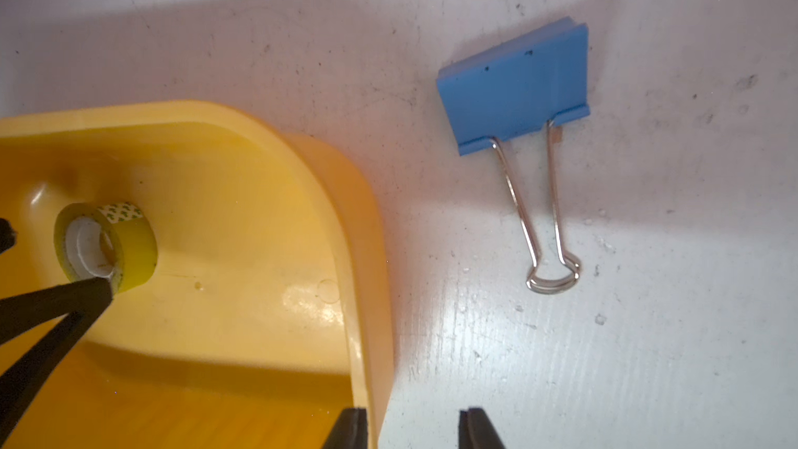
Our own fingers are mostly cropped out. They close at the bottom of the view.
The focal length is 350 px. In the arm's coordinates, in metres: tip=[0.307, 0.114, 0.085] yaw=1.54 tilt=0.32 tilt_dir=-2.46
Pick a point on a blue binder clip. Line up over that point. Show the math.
Blue binder clip: pixel (511, 91)
Where the gripper would land: (459, 307)
Gap right in the picture ≈ 0.017 m
Gap up in the picture ≈ 0.088 m
Picture right, in the arm's axes = (cos(yaw), sin(yaw)) = (cos(1.54), sin(1.54)) = (0.031, 1.000)
Picture up, in the arm's axes = (-sin(yaw), cos(yaw)) = (-1.000, 0.031)
Move = gap right · picture right + gap up · picture up = 0.017 · (0.031, 1.000) + 0.088 · (-1.000, 0.031) = (-0.087, 0.020) m
Target = tip + move = (0.307, 0.114) + (-0.087, 0.020) = (0.220, 0.134) m
Distance to move = √((-0.087)² + 0.020²) = 0.089 m
Lined up before the move (within 0.02 m)? 0.089 ≥ 0.02, so no
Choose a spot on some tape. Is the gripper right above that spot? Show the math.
Tape: pixel (103, 237)
Where the gripper would land: (459, 307)
Gap right in the picture ≈ -0.200 m
Gap up in the picture ≈ 0.021 m
Picture right, in the arm's axes = (cos(yaw), sin(yaw)) = (cos(1.54), sin(1.54)) = (0.031, 1.000)
Picture up, in the arm's axes = (-sin(yaw), cos(yaw)) = (-1.000, 0.031)
Move = gap right · picture right + gap up · picture up = -0.200 · (0.031, 1.000) + 0.021 · (-1.000, 0.031) = (-0.027, -0.199) m
Target = tip + move = (0.307, 0.114) + (-0.027, -0.199) = (0.280, -0.085) m
Distance to move = √((-0.027)² + (-0.199)²) = 0.201 m
Lined up (within 0.02 m)? 0.201 ≥ 0.02, so no
